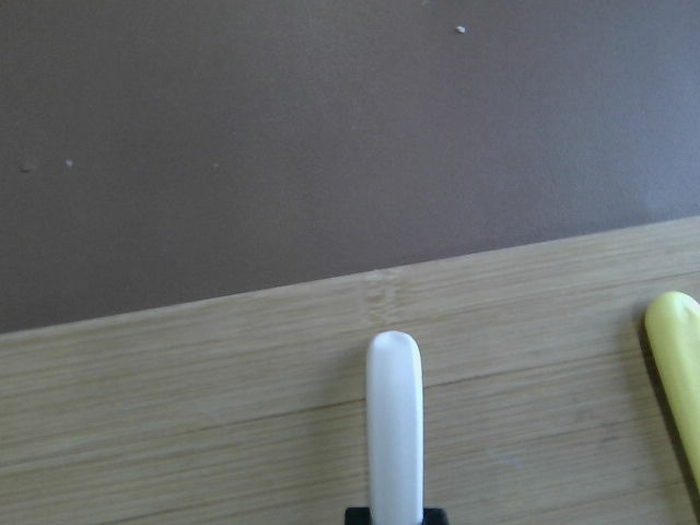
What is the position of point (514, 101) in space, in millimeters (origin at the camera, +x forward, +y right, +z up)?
(210, 68, 67)

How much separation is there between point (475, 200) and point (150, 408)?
0.458ft

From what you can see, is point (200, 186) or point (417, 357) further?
point (200, 186)

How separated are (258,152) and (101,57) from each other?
76mm

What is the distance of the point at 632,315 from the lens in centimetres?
17.7

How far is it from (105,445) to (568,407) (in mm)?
151

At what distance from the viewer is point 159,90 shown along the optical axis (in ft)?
0.667

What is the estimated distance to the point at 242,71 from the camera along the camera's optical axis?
207 mm

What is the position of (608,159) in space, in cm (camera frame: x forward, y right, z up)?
(20.7, 10.5, 4.2)

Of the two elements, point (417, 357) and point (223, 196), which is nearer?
point (417, 357)

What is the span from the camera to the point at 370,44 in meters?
0.212

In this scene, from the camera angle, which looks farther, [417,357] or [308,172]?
[308,172]

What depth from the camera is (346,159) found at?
0.202 metres

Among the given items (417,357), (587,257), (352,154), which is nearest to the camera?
(417,357)

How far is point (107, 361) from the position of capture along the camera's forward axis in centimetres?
16.5

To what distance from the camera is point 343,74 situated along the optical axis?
0.685 ft

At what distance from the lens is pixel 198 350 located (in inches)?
6.60

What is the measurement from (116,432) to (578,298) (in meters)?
0.161

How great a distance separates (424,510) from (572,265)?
0.097 metres

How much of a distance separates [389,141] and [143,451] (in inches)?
5.61

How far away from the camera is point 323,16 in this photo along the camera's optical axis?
0.214m

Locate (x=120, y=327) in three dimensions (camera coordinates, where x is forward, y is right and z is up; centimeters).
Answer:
(16.8, -7.6, -2.2)

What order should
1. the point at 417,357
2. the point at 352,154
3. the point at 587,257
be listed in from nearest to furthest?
the point at 417,357, the point at 587,257, the point at 352,154
